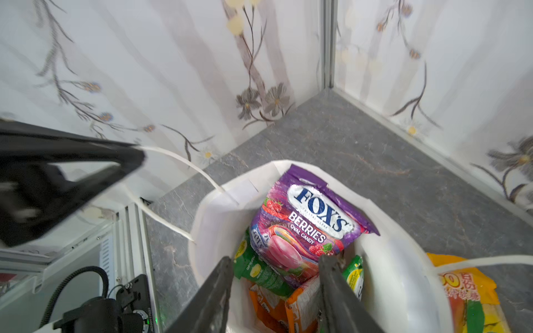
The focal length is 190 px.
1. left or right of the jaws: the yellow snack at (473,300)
right
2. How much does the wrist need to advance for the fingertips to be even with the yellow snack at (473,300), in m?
0.094 metres
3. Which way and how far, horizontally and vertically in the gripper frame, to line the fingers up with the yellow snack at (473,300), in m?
right by 0.282 metres and down by 0.192 metres
